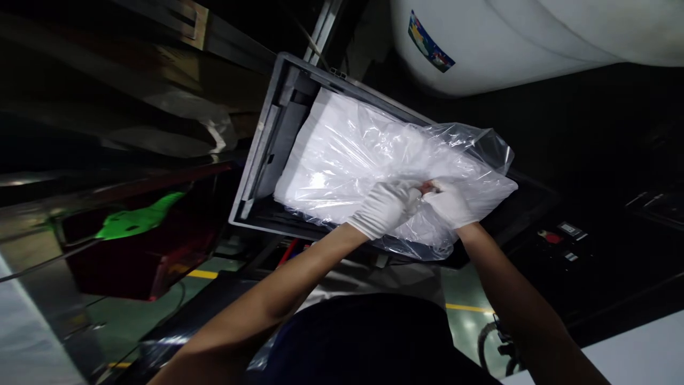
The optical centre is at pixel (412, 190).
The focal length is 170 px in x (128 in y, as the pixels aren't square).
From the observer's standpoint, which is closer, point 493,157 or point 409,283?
point 493,157

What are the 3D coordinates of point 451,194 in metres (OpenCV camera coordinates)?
(0.072, 0.009, 0.319)

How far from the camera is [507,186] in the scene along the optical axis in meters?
0.42

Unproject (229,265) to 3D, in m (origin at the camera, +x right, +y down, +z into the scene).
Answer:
(-1.574, 0.844, 1.503)

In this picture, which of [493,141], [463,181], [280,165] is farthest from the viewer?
[463,181]

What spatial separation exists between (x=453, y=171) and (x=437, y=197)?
97 millimetres

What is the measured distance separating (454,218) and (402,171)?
153mm

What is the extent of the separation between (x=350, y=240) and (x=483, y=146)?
288 mm

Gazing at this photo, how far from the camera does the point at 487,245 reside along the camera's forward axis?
11.03 inches

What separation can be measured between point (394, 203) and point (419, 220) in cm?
11.2

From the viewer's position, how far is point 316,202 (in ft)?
1.20

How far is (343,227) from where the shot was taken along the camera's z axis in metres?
0.28

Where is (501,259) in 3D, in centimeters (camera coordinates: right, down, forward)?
(14.4, 14.5, 28.0)

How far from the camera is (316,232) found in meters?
0.37

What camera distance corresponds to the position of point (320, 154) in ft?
1.05

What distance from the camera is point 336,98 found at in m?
0.28

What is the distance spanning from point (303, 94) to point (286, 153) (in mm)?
133

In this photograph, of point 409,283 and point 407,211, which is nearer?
point 407,211

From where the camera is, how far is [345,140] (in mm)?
308

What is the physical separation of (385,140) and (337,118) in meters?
0.10

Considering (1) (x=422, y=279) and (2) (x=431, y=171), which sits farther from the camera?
(1) (x=422, y=279)

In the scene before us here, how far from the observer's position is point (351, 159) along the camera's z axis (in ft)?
1.06

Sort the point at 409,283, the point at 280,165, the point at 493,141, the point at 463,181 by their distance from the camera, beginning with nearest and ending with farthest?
the point at 493,141 < the point at 280,165 < the point at 463,181 < the point at 409,283
